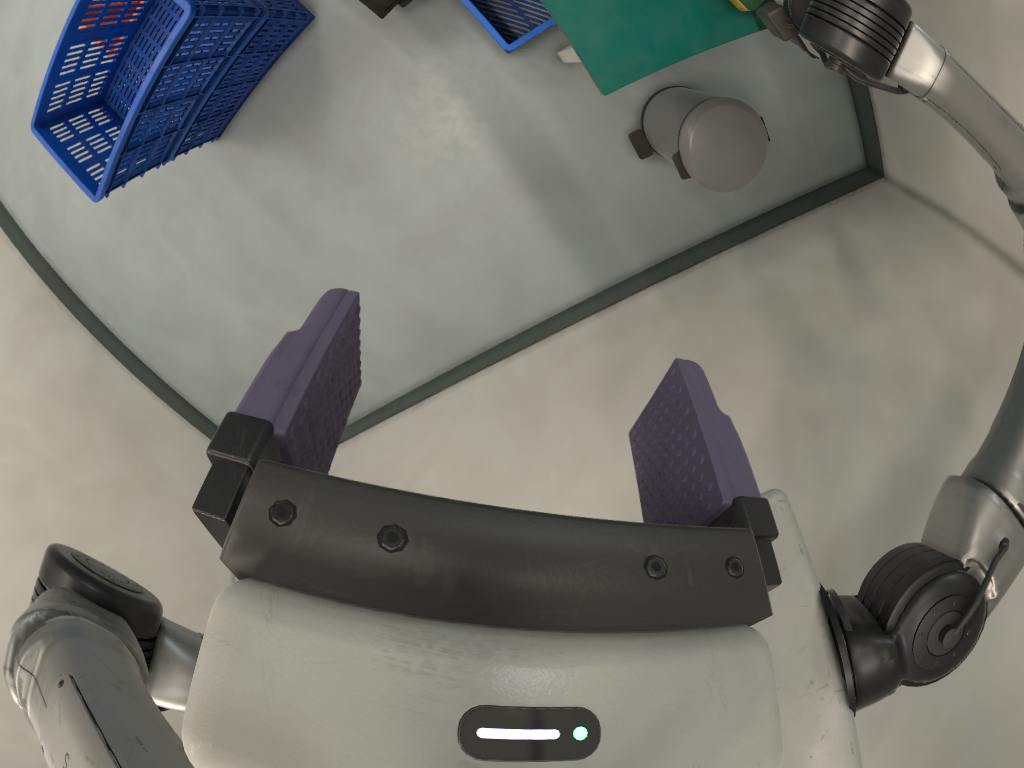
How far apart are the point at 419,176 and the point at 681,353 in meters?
0.970

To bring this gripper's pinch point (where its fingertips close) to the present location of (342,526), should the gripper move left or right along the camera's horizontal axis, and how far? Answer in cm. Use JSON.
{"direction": "left", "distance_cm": 2.5}

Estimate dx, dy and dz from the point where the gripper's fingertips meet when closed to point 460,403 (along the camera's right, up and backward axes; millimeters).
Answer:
(-194, -78, -1467)

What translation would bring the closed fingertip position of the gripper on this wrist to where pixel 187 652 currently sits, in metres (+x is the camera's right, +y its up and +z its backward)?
(-0.222, -0.188, -0.059)

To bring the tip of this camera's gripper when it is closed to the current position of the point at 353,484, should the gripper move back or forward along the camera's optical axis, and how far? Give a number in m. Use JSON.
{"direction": "back", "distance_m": 0.067}

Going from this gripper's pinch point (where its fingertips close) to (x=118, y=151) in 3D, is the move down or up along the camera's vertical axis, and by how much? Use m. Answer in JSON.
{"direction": "up", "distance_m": 0.517}

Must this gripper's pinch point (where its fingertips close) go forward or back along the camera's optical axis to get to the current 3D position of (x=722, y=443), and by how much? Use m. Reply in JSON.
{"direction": "back", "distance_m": 0.032}

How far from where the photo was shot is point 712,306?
3.834 ft

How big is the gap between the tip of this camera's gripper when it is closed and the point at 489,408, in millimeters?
1348

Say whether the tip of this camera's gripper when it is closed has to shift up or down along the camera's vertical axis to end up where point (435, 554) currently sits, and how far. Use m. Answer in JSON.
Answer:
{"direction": "down", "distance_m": 0.029}

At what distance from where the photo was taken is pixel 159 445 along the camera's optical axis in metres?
1.694

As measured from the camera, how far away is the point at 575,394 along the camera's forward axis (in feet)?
4.181

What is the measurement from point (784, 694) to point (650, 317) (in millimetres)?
1205

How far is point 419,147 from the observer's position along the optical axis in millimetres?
1166

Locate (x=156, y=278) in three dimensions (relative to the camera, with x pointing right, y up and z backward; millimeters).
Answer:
(-1601, 475, -1409)

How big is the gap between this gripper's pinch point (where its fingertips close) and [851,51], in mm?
311

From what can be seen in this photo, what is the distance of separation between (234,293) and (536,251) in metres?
1.251

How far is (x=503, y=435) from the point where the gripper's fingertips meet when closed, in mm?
1221

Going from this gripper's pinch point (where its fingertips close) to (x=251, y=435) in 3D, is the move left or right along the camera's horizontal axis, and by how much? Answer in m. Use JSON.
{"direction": "left", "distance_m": 0.049}

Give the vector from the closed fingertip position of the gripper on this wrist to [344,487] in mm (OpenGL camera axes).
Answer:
(-26, -21, 68)
